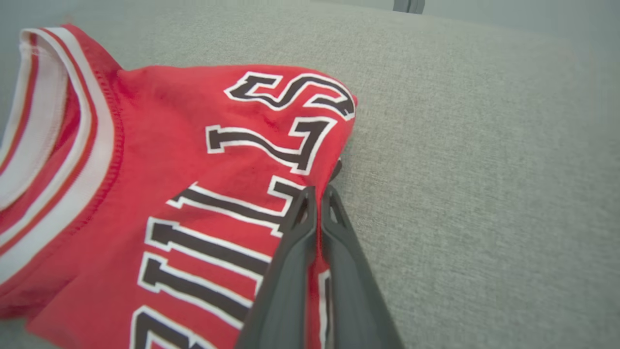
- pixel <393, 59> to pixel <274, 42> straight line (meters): 0.119
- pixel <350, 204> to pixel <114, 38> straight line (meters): 0.342
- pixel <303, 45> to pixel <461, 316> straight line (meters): 0.246
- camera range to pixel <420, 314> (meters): 0.110
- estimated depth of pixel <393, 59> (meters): 0.217
